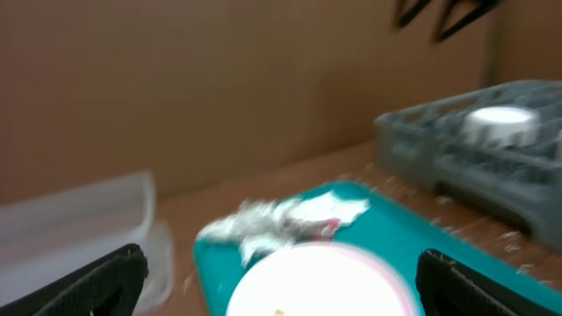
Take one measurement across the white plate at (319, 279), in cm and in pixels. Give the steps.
Physical span ≈ 17.4 cm
Edge pixels: (242, 279), (400, 279)
Span in the image = 400 − 242 = 158 px
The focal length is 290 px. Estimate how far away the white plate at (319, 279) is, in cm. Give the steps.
Depth = focal length × physical span / span in the image = 290 × 17.4 / 158 = 31.9 cm
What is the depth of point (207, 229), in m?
0.431
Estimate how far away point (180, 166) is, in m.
0.593
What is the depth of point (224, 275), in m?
0.368
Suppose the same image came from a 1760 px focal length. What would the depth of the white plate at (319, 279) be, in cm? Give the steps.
Depth = focal length × physical span / span in the image = 1760 × 17.4 / 158 = 193.8 cm
